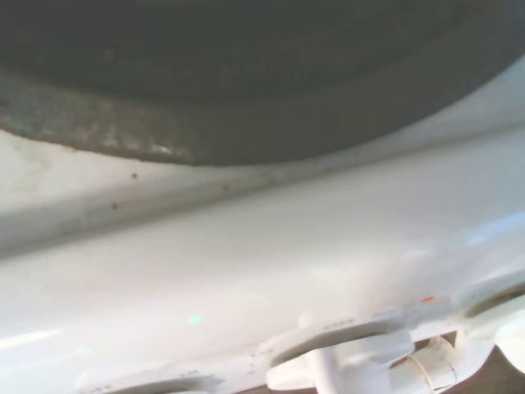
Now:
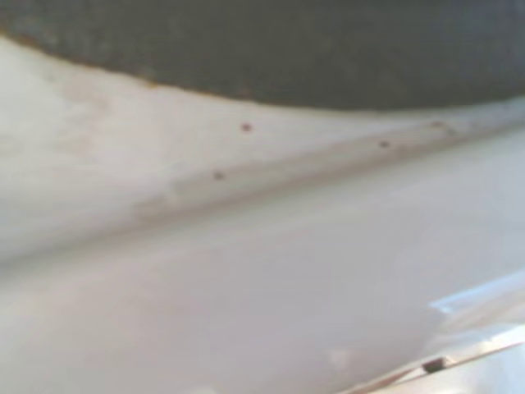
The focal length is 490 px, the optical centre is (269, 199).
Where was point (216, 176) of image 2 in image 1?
[113, 207]
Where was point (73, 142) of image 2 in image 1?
[28, 185]
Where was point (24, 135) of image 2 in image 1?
[0, 181]
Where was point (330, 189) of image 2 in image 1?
[174, 216]
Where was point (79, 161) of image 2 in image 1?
[31, 196]
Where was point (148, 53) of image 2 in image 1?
[70, 133]
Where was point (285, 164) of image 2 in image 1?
[158, 199]
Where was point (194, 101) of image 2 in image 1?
[101, 160]
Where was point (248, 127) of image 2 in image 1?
[136, 176]
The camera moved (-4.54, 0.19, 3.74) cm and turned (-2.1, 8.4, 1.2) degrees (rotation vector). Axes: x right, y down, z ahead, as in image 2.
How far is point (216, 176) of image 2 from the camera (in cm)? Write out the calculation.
In image 1: (113, 207)
Lens distortion: small
Corrected for the turn = (113, 207) rotated by (2.1, -8.4, -1.2) degrees = (29, 193)
Shift in x = 29 - 216 = -187 px
Pixels from centre = 29 - 269 = -240 px
Depth = (focal length * move right - pixels from centre * move ahead) / shift = (490 * (-4.54) - (-240) * 3.74) / (-187) = (-2224.6 - (-897.6)) / (-187) = -1327 / (-187) = 7.1 cm
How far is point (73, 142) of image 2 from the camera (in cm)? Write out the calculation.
In image 1: (28, 185)
Lens distortion: small
Corrected for the turn = (28, 185) rotated by (2.1, -8.4, -1.2) degrees = (-70, 171)
Shift in x = -70 - 73 = -143 px
Pixels from centre = -70 - 269 = -339 px
Depth = (focal length * move right - pixels from centre * move ahead) / shift = (490 * (-4.54) - (-339) * 3.74) / (-143) = (-2224.6 - (-1267.86)) / (-143) = -956.74 / (-143) = 6.7 cm
